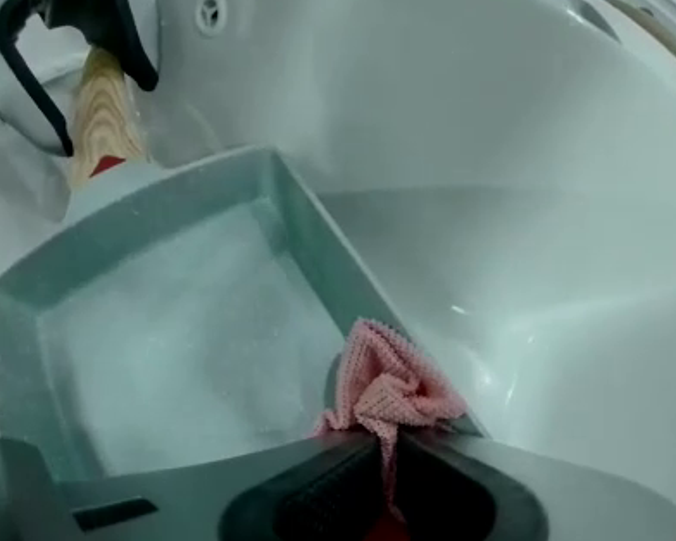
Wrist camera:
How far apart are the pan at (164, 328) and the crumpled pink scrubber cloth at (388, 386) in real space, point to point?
110 mm
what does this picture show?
A gripper holds a textured cloth in a square pan over a smooth basin, with a second gripper near the pan's handle.
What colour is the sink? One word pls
White
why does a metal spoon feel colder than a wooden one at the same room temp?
Metal conducts heat away from your hand faster than wood does.
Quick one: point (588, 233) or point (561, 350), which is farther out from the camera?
point (561, 350)
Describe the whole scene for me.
A gripper at the bottom of the view is holding a crumpled pink cloth against the inside of a square pale green pan. The pan sits in a white sink, and another black gripper is at its wood-look handle in the top left.
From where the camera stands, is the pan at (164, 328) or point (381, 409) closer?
point (381, 409)
